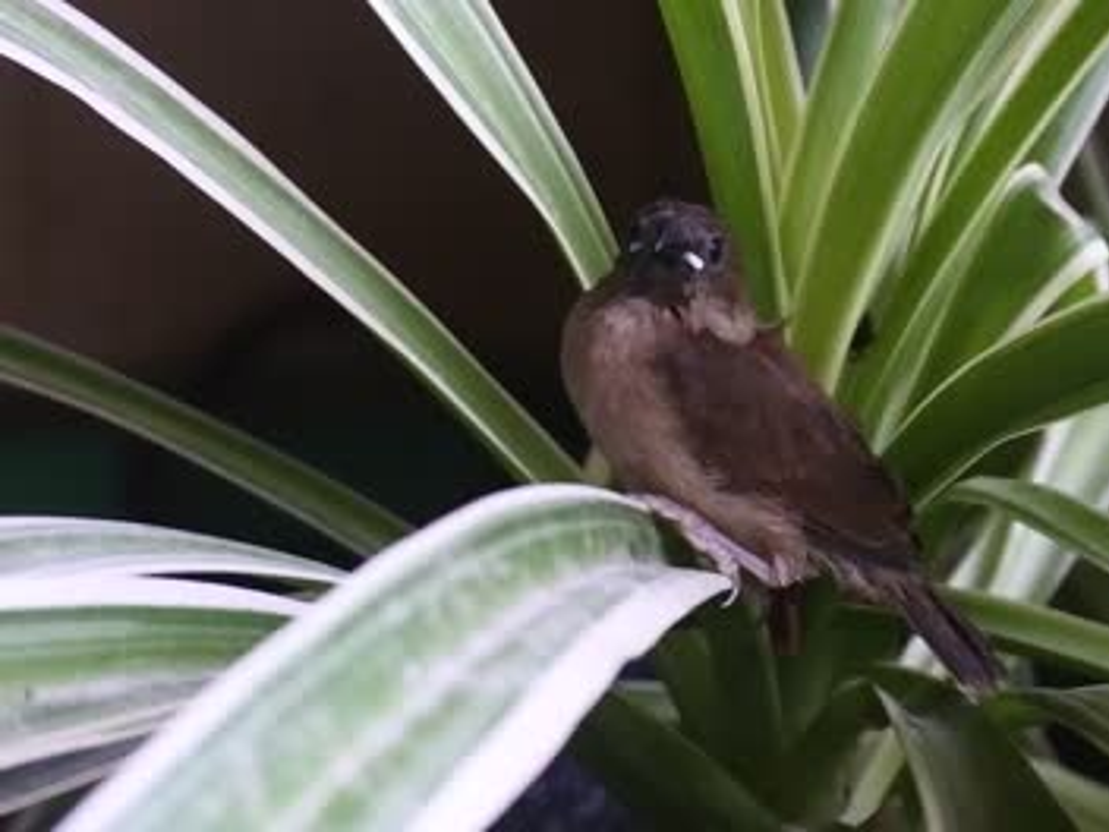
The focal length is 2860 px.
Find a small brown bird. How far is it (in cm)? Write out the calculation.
Pixel: (745, 430)
Edges: (606, 278), (971, 688)
Size in the image = √((971 - 606)² + (688 - 278)²) = 549 px
Actual size ≈ 8.2 cm
Distance from the camera = focal length · actual size / size in the image = 2860 · 8.2 / 549 = 42.7 cm
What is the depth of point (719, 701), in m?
0.46
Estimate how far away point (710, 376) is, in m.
0.42
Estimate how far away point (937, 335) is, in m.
0.46
